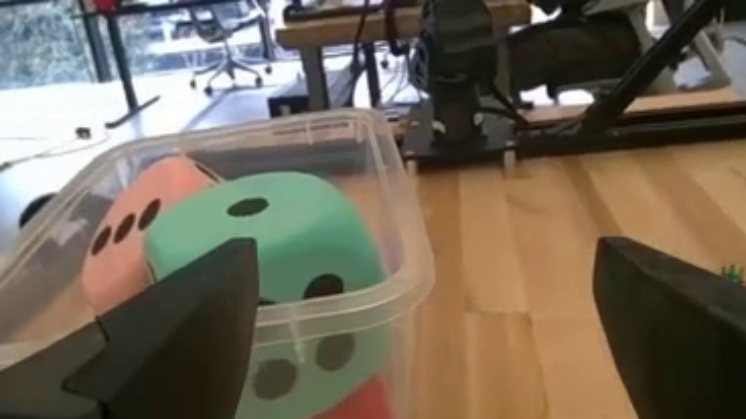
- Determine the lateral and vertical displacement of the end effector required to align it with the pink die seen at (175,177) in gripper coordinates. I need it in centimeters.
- Left by 11.1 centimeters, down by 6.8 centimeters.
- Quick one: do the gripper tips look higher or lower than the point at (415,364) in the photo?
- Higher.
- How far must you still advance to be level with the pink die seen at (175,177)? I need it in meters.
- 0.207 meters.
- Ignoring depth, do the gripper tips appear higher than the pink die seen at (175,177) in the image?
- No.
